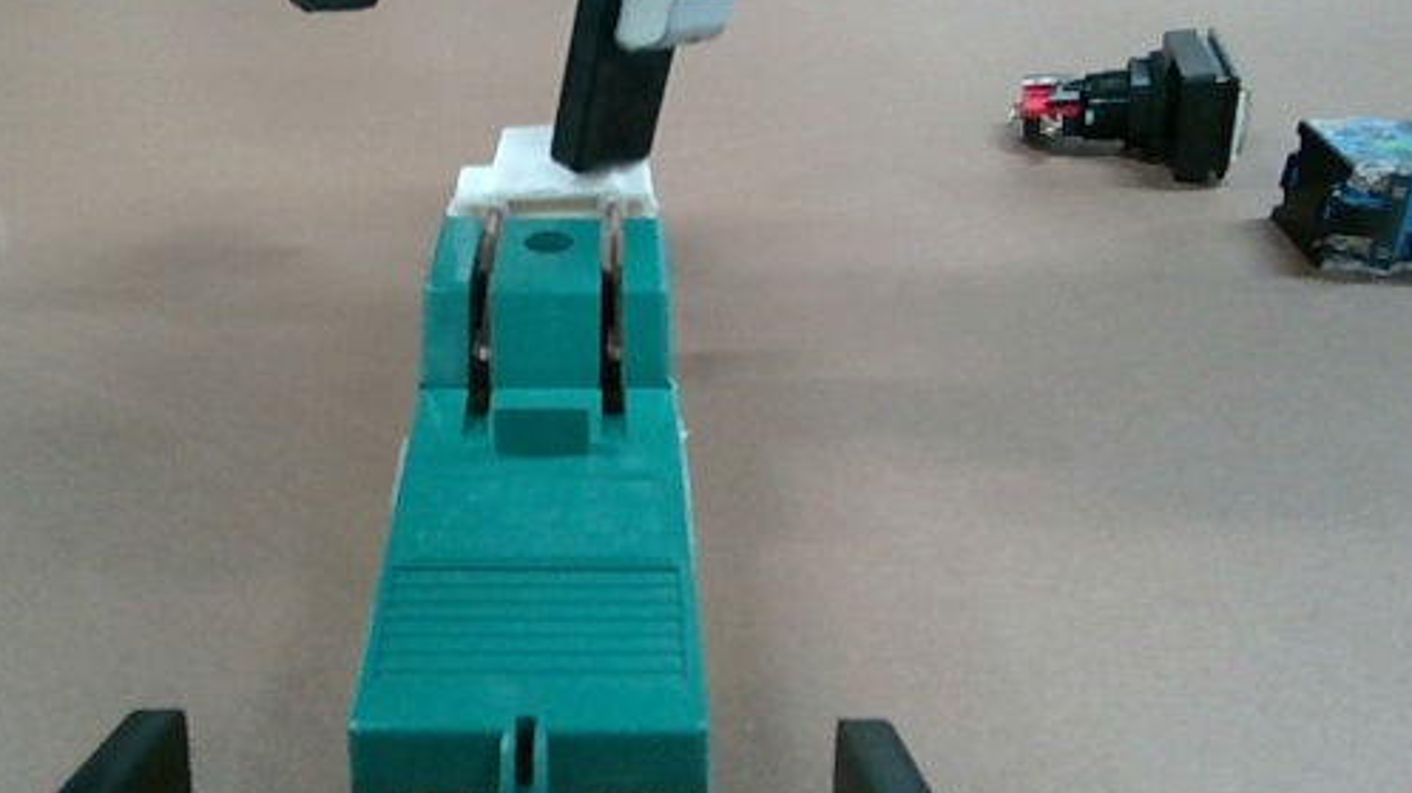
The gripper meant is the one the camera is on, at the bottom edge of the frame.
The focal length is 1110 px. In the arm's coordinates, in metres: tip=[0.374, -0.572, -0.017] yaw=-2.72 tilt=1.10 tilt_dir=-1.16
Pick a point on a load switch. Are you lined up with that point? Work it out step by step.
Load switch: at (532, 527)
Going straight down, the gripper lands at: (513, 781)
Offset right in the image ≈ 0.003 m
Offset up in the image ≈ 0.013 m
Image right, in the arm's axes = (cos(yaw), sin(yaw)) = (cos(-2.72), sin(-2.72)) = (-0.912, -0.409)
Image up, in the arm's axes = (-sin(yaw), cos(yaw)) = (0.409, -0.912)
Move = offset right × image right + offset up × image up = 0.003 × (-0.912, -0.409) + 0.013 × (0.409, -0.912) = (0.003, -0.013) m
New position = tip + move = (0.374, -0.572) + (0.003, -0.013) = (0.377, -0.585) m
Distance to move = √(0.003² + (-0.013)²) = 0.013 m
Lined up (within 0.02 m)? 0.013 < 0.02, so yes
